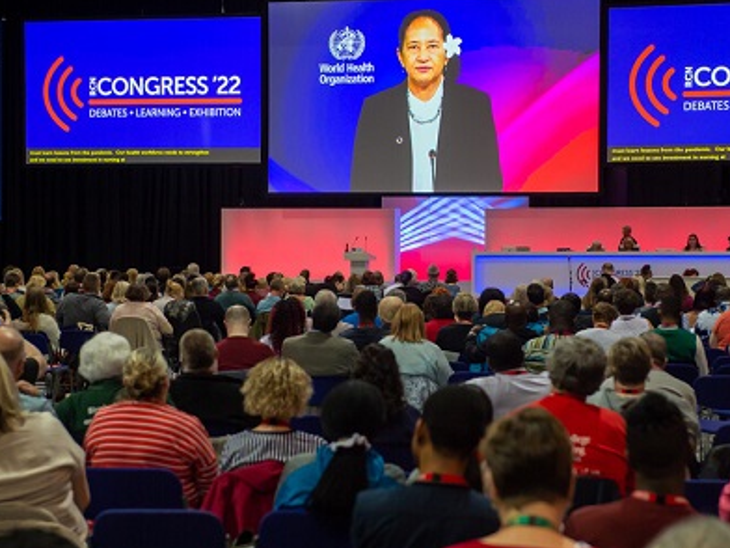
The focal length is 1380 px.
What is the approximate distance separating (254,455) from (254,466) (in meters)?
0.10

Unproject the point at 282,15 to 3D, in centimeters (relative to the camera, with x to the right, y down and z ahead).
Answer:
(-120, -374, 2016)

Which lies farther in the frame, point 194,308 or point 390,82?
point 390,82

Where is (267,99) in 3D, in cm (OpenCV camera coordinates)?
(-143, -255, 2040)

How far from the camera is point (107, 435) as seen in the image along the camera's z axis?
5391 mm

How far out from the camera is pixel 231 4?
2264 cm

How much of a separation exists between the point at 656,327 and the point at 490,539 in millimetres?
7582

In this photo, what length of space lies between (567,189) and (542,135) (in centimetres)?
84

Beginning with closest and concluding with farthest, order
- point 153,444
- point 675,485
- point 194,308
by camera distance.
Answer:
point 675,485
point 153,444
point 194,308

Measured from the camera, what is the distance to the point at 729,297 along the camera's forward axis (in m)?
12.9

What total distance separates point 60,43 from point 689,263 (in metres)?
9.87

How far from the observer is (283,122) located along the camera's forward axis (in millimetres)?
20357

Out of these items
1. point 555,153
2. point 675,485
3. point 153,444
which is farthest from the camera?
point 555,153

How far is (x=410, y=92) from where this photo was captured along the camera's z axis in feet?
64.5

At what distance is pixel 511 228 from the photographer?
20511mm

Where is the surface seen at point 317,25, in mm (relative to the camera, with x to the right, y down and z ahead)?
(-681, -3581, 20024)

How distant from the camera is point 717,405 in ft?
26.9

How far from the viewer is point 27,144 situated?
2117cm

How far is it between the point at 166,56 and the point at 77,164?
2.12 metres

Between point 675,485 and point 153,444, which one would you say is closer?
point 675,485

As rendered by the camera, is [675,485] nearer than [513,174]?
Yes

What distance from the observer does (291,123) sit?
2034 centimetres

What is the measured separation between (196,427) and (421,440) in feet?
6.74
